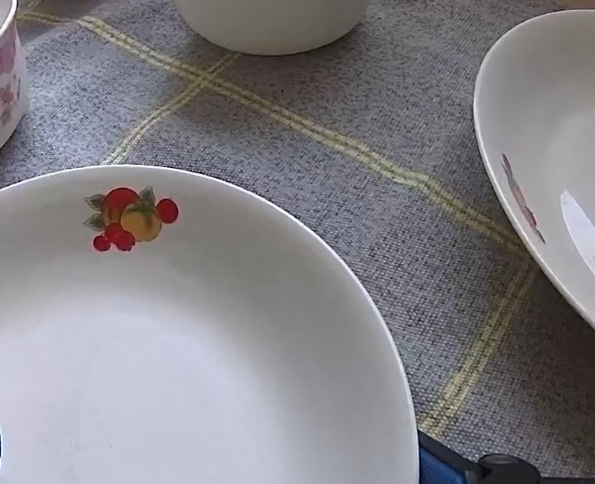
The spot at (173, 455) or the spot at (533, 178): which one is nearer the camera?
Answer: spot at (173, 455)
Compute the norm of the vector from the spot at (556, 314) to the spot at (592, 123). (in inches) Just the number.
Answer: 3.6
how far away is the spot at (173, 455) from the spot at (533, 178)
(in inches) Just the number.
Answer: 6.0
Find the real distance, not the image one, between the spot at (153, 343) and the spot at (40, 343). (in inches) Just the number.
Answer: 1.4
